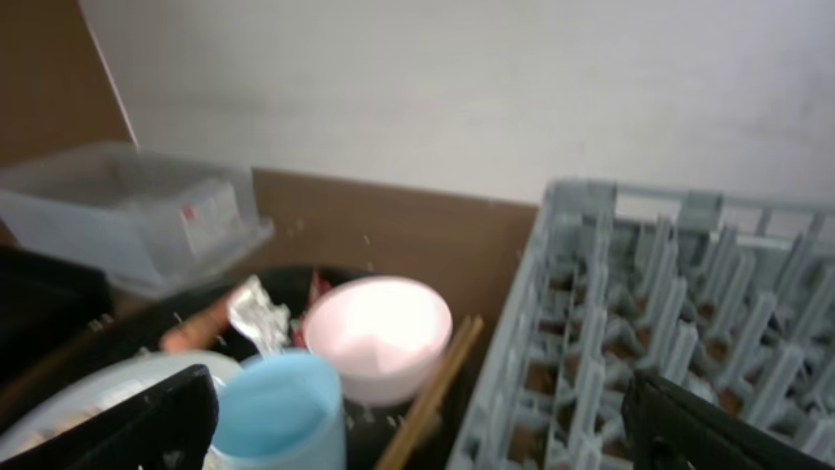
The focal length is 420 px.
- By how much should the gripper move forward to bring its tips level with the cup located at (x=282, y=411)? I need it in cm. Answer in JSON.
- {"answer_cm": 12.9}
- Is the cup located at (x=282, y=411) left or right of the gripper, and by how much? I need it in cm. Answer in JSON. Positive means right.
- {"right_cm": -8.6}
